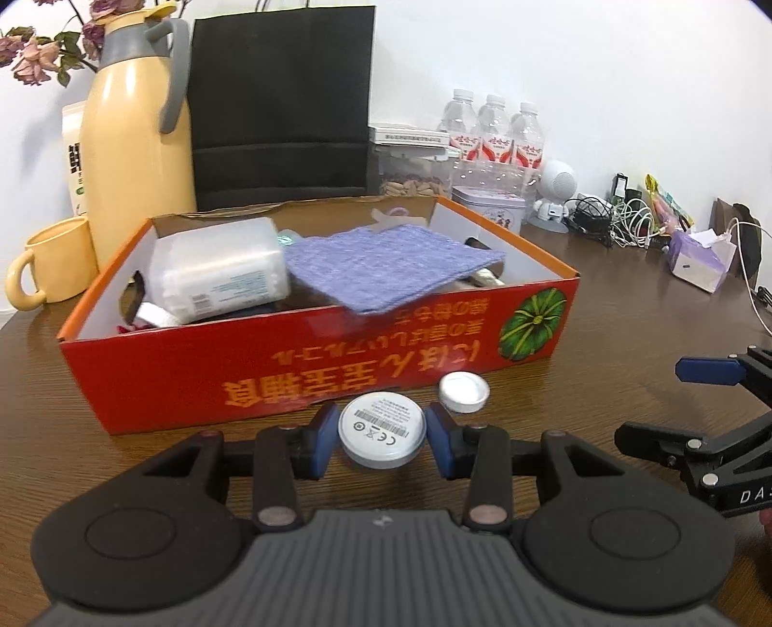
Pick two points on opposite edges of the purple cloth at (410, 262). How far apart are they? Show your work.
Physical size ≈ 10.4 cm
Opposite edges: (302, 284), (476, 249)
Size in the image = √((476 − 302)² + (284 − 249)²) = 177 px
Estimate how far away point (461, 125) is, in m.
0.519
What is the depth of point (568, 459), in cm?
7.8
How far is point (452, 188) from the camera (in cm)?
52.9
